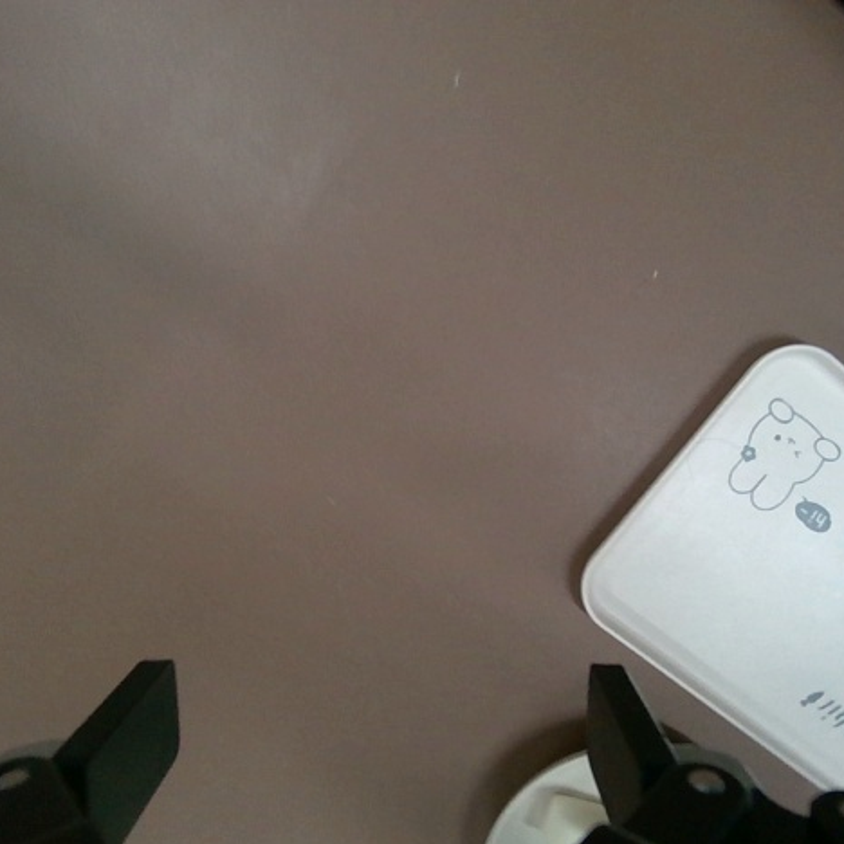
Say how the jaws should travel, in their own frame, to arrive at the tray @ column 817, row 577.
Right by 273 mm; down by 56 mm; forward by 298 mm.
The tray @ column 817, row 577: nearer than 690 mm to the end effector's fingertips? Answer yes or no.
Yes.
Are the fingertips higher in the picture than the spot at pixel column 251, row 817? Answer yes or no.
Yes.
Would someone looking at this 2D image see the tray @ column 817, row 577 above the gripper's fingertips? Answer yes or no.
Yes.
